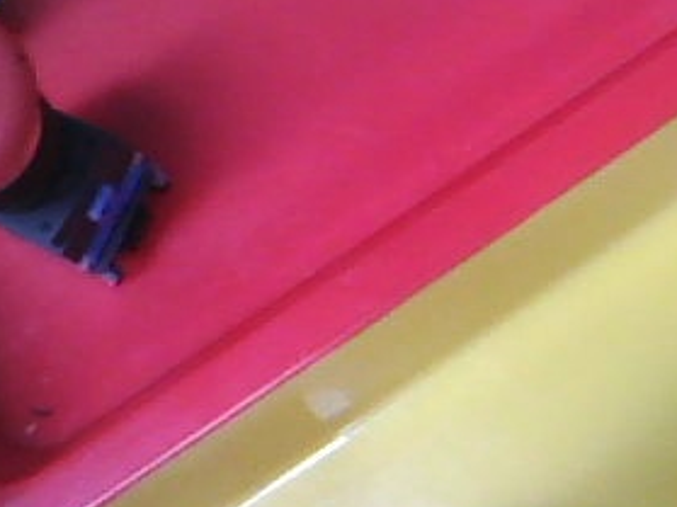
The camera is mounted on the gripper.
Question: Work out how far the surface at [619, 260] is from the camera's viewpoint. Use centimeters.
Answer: It's 28.7cm away.

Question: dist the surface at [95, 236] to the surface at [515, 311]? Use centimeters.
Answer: They're about 10.0cm apart.

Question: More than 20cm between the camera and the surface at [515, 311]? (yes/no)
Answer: yes

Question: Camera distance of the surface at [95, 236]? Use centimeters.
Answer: I'd say 28.4cm.

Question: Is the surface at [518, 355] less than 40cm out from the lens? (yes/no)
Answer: yes

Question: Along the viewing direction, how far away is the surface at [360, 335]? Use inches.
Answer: Maybe 10.5in.

